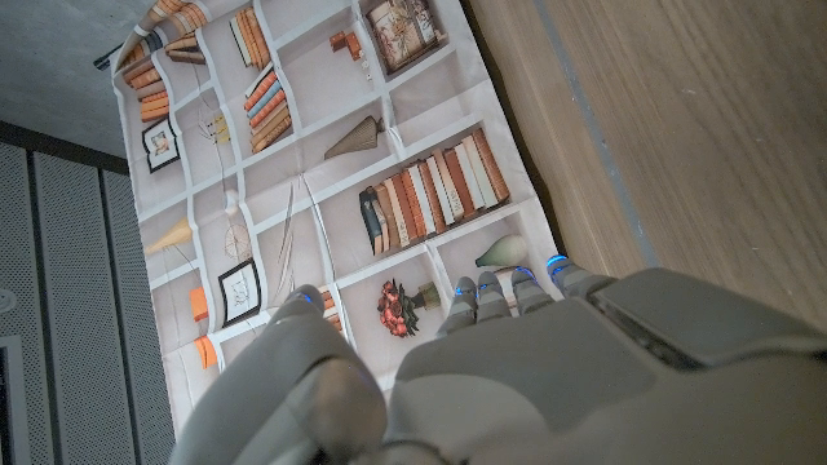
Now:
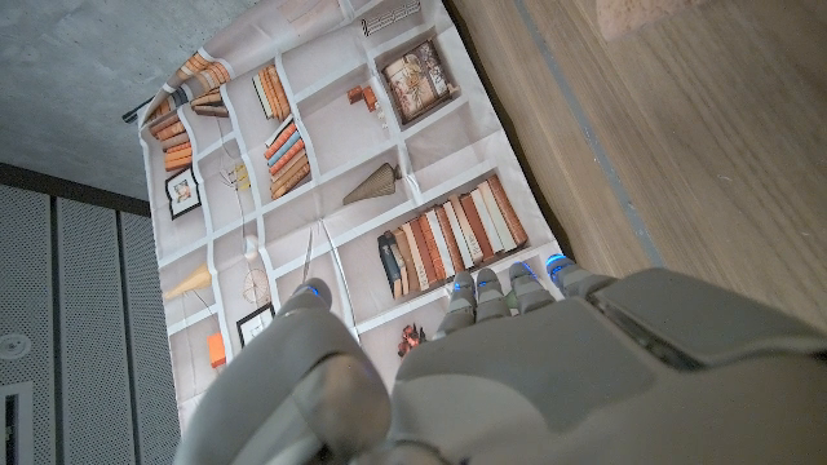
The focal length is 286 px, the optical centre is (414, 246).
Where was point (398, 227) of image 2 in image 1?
[380, 183]
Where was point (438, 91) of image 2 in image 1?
[425, 38]
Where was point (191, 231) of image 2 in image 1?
[171, 186]
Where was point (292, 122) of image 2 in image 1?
[272, 70]
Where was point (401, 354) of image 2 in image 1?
[380, 310]
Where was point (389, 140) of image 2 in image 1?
[373, 91]
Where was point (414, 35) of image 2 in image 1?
out of view
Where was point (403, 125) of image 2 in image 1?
[388, 76]
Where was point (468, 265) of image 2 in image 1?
[449, 221]
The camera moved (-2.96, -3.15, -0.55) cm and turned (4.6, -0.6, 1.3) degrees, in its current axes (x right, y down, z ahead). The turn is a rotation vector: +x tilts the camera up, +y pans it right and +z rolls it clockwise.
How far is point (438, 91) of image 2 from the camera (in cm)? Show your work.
Same point in image 1: (425, 38)
Lens distortion: small, but non-square pixels can throw off triangulation
Estimated depth ≈ 58.5 cm
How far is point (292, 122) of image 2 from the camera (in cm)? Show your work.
Same point in image 1: (272, 70)
Lens distortion: small, but non-square pixels can throw off triangulation
Estimated depth ≈ 66.1 cm
